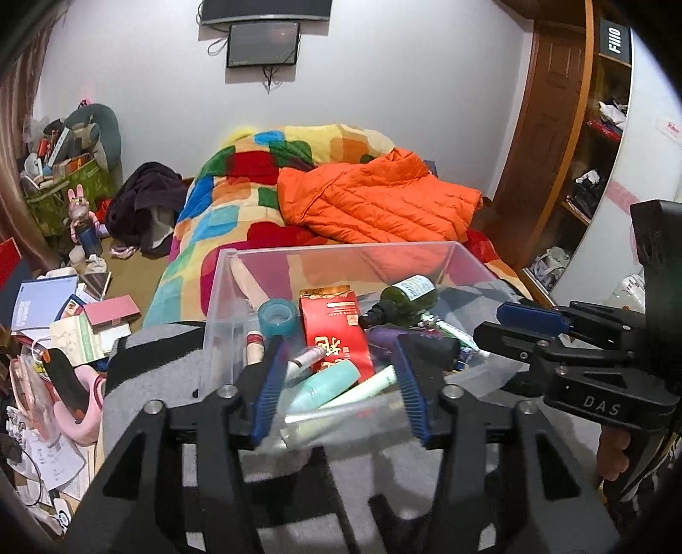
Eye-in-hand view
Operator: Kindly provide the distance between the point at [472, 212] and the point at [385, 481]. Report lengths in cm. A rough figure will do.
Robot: Roughly 57 cm in a straight line.
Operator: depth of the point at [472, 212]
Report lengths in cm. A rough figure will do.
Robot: 54 cm.
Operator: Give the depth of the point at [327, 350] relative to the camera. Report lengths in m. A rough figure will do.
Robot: 0.22 m from the camera.
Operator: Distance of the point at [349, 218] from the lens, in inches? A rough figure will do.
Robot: I'd say 21 in.
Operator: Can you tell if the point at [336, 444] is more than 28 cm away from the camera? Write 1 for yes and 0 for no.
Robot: 0
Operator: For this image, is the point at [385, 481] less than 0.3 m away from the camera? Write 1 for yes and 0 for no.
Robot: 1
